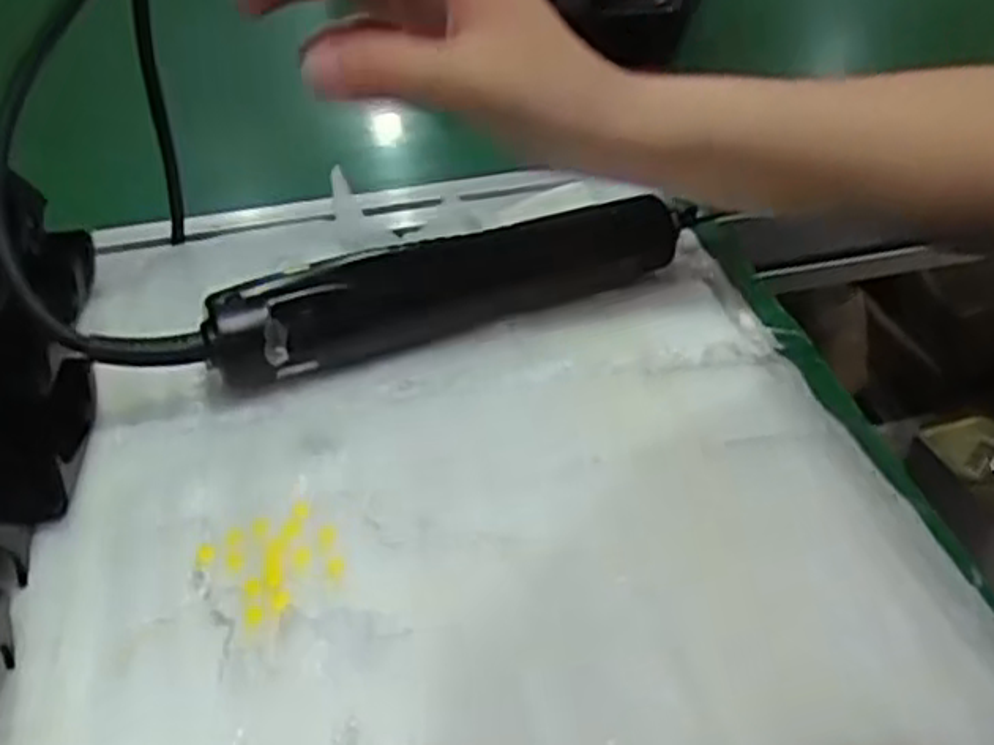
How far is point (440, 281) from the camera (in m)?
0.385
